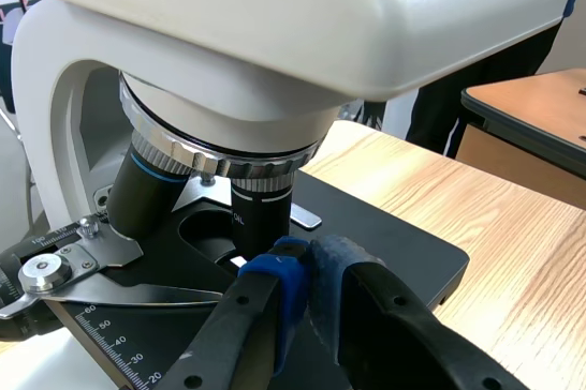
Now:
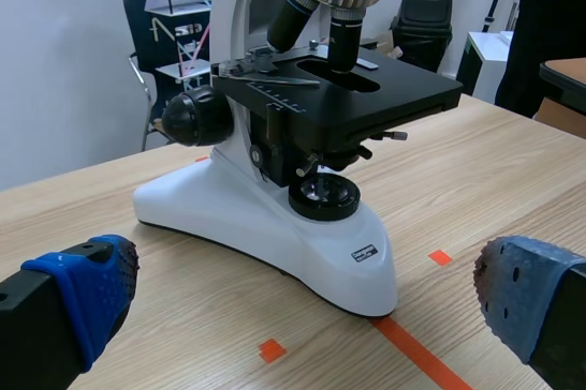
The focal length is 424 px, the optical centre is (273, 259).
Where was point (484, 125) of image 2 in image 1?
[424, 182]
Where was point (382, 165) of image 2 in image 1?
hidden
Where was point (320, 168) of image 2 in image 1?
hidden
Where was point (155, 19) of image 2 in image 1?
hidden
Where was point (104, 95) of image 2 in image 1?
out of view
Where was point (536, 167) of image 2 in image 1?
[495, 238]
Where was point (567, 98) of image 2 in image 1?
[491, 127]
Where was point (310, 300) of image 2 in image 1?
out of view
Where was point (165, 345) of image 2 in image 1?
out of view
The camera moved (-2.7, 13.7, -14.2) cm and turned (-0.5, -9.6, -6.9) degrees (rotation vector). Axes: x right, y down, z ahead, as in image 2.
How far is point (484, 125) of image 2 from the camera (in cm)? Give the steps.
Same point in image 1: (424, 182)
Lens distortion: small
With the camera's turn undone = (424, 182) rotated by (0.5, 9.6, 6.9) degrees = (520, 197)
Disparity in y = 197 - 125 = 72 px
Pixels from centre = 197 - 259 = -62 px
Depth = (focal length * move down - pixels from centre * move ahead) / disparity = (424 * 13.7 - (-62) * (-14.2)) / 72 = (5808.8 - 880.4) / 72 = 4928.4 / 72 = 68.4 cm
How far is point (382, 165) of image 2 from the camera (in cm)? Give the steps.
Same point in image 1: hidden, so can't triangulate
Estimated depth ~ 58.4 cm
